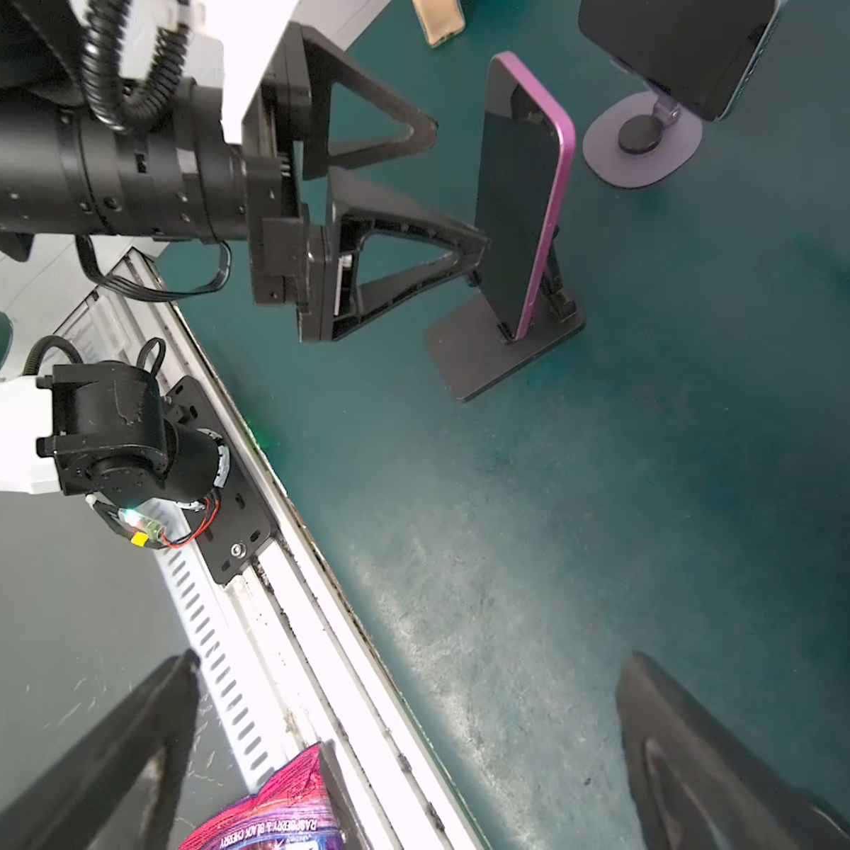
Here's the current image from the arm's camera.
1. In this wrist photo, which way must the phone stand @ (644,137) be shifted sideways to sit at the horizontal centre?
Left
2. Which way — right or left — should the gripper move to back off from the black stand @ (474,352)?
Left
3. Determine whether the black stand @ (474,352) is down or up from the phone stand @ (644,137) in the image.
Down
